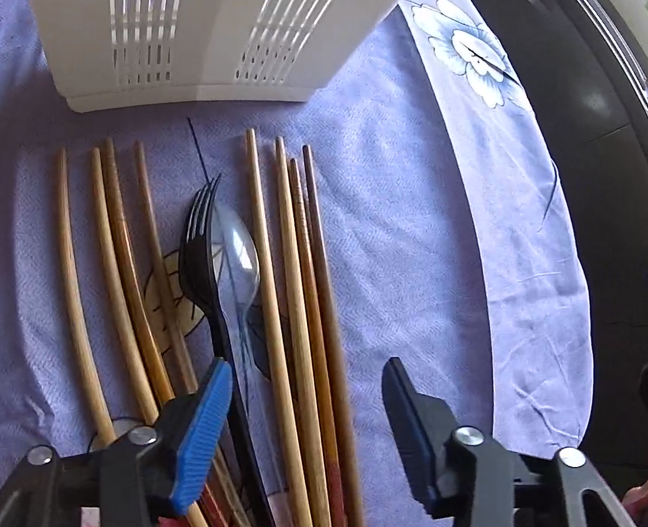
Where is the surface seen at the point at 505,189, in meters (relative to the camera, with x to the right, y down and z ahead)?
(0.137, -0.057, 0.246)

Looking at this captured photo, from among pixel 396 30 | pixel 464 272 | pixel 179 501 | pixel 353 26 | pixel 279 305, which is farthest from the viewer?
pixel 396 30

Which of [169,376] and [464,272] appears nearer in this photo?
[169,376]

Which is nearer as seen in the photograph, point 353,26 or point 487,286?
point 353,26

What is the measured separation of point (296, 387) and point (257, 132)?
123 mm

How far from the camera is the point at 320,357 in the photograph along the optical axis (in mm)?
158

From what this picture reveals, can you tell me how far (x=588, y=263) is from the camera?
0.609 metres

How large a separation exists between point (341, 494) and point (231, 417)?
6.9cm

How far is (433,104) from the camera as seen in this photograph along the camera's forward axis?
0.228 m

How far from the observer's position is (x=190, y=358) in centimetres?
13.7

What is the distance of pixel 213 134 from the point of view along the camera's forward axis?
160 millimetres

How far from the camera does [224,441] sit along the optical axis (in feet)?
0.447

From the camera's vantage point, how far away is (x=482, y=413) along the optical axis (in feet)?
0.644

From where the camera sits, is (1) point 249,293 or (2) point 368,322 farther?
(2) point 368,322

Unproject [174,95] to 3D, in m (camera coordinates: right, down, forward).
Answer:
(-0.069, -0.080, 0.147)

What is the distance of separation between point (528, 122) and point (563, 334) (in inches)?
7.71

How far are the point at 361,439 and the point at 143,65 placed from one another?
0.195 metres

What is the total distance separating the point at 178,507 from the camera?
0.194ft

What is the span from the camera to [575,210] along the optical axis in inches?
23.51

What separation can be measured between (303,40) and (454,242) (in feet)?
0.466

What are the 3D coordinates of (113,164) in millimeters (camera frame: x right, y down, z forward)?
(-92, -45, 136)

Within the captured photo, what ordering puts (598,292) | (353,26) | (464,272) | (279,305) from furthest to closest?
(598,292)
(464,272)
(279,305)
(353,26)

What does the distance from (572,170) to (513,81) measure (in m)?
0.406
